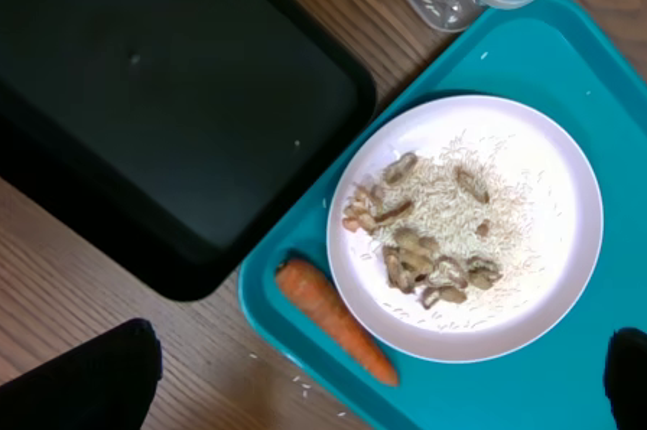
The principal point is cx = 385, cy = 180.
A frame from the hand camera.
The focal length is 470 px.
the fingertips are the origin. camera axes are x right, y up, z backward. where is the carrot, in centimeters?
[-5.1, -3.4, -21.1]

